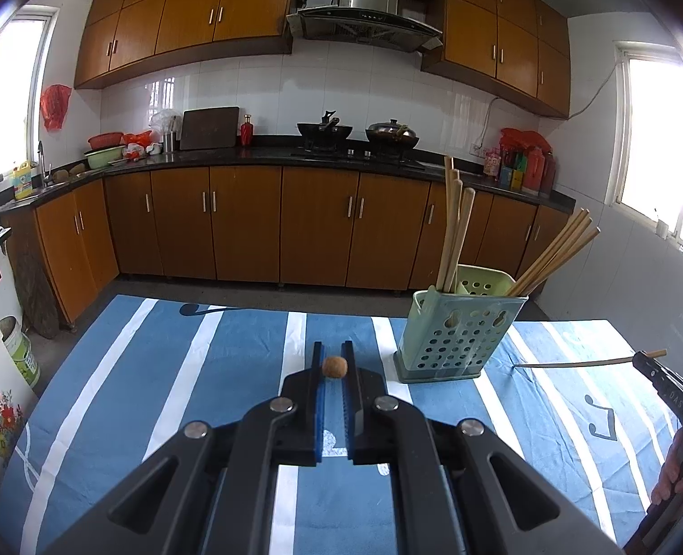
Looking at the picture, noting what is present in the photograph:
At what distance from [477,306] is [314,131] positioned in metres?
1.382

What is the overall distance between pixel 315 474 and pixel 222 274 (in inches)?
58.84

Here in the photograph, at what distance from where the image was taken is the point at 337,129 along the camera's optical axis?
4.363 feet

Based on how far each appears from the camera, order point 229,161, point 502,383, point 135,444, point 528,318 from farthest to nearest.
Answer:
point 528,318, point 229,161, point 502,383, point 135,444

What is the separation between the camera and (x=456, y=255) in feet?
0.713

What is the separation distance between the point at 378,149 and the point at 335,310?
96.4 cm

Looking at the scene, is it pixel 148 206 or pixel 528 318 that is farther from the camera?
pixel 528 318

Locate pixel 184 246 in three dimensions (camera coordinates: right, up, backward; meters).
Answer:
(-0.908, 0.182, -1.418)

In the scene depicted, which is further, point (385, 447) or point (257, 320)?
point (257, 320)

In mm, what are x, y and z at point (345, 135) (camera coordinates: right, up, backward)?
(25, 804, -1418)

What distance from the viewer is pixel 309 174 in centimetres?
129.1

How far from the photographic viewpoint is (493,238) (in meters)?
1.527

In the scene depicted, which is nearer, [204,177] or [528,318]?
[204,177]

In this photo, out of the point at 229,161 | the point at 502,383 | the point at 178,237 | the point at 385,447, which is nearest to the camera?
the point at 385,447

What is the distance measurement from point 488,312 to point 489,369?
0.471 feet

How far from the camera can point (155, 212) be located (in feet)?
4.252

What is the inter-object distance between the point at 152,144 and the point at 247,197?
1058mm

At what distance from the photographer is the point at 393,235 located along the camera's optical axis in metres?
1.488

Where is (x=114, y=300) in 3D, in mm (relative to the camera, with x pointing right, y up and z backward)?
(-416, -40, -382)

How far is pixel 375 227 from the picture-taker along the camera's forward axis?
1.461m

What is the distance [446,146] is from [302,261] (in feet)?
4.415

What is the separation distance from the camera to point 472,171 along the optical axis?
6.125 feet

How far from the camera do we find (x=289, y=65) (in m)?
1.437
